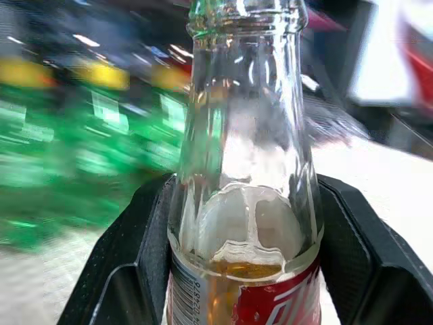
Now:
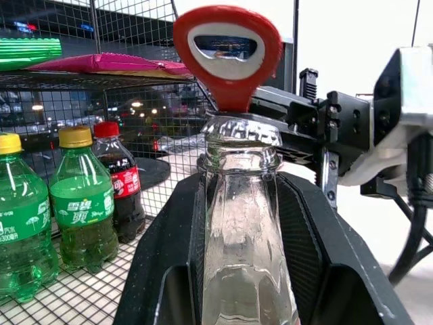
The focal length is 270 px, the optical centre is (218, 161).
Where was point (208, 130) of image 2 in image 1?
moved
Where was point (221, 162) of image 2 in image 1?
moved
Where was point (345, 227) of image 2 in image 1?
on the gripper
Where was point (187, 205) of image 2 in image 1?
on the gripper
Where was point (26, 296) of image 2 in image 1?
hidden
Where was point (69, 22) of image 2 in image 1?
out of view
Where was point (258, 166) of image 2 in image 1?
moved
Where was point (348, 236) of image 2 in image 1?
on the gripper
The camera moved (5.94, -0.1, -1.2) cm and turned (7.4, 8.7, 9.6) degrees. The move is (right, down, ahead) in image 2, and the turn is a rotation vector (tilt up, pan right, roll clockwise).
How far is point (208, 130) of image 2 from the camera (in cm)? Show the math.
Match in image 1: it moved, so can't triangulate
Estimated depth ≈ 10.2 cm
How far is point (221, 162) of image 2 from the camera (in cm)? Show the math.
Match in image 1: it moved, so can't triangulate
Estimated depth ≈ 10.1 cm
